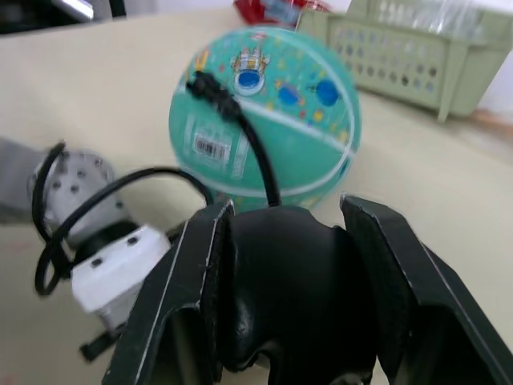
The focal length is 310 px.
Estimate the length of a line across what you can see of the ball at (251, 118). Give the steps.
Physical span ≈ 15.6 cm
Edge pixels: (169, 122), (360, 114)
Span in the image = √((360 − 169)² + (122 − 114)²) = 191 px
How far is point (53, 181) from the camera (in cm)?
21.5
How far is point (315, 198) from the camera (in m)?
0.253
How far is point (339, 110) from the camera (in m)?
0.231
